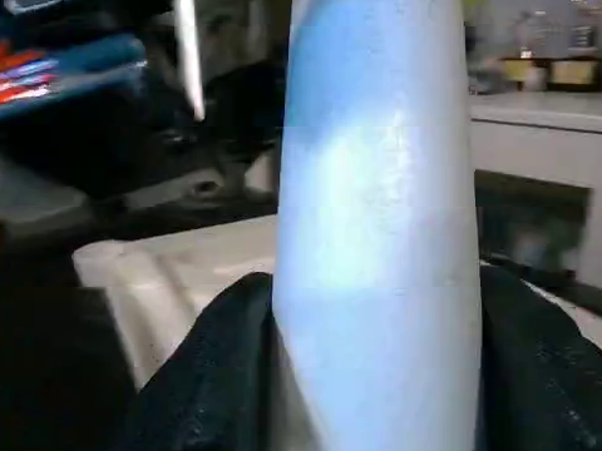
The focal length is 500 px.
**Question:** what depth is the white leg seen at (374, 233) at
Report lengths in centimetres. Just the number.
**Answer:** 8.5

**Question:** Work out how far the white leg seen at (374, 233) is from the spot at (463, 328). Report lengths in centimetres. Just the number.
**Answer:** 2.2

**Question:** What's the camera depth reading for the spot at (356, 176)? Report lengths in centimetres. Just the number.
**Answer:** 9.0

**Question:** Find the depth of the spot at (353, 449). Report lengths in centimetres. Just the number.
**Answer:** 7.4

